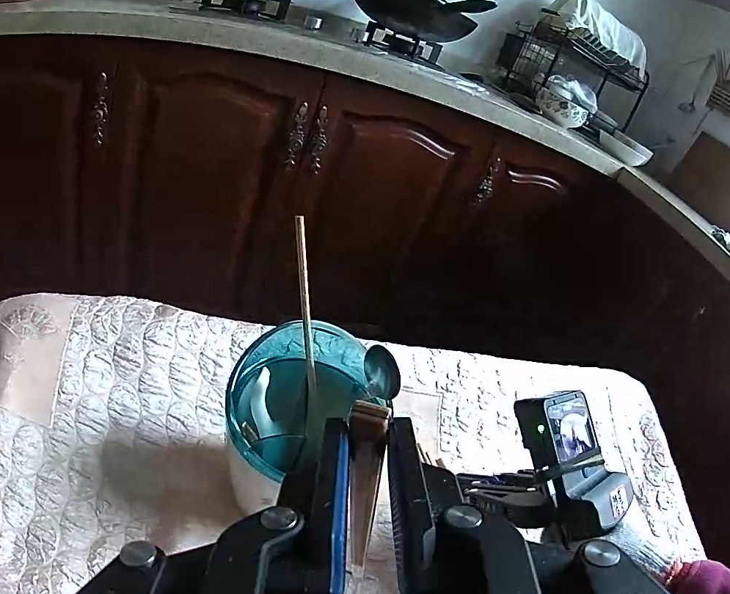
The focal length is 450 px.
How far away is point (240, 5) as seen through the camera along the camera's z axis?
0.859 m

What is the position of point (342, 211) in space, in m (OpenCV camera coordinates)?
(-0.048, -0.188, 0.983)

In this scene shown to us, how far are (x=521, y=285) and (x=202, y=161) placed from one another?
35.69 inches

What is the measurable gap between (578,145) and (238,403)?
1003 mm

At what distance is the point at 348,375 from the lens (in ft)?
1.145

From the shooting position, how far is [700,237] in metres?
0.786

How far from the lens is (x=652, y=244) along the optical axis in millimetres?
923

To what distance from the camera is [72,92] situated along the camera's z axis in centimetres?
66.1

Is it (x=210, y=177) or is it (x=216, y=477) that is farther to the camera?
(x=210, y=177)

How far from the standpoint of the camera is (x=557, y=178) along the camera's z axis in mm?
1035

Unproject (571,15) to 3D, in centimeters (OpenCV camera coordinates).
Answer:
(62.5, -85.9, 106.7)

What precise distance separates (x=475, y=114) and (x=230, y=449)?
32.55 inches

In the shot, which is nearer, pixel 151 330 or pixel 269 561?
pixel 269 561

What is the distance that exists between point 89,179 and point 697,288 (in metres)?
1.316

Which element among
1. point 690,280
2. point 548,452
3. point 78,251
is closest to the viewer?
point 548,452

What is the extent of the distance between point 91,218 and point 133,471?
729mm

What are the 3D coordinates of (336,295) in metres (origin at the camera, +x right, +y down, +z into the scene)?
(-0.072, -0.004, 1.134)

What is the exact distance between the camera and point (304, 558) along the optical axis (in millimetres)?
70

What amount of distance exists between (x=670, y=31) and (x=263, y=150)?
5.681ft

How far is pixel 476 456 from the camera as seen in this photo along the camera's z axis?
18.45 inches

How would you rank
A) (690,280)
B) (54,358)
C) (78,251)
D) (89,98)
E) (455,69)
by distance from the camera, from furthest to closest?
1. (455,69)
2. (78,251)
3. (690,280)
4. (89,98)
5. (54,358)

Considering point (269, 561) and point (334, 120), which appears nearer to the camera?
point (269, 561)

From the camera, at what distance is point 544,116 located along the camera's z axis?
1077 mm
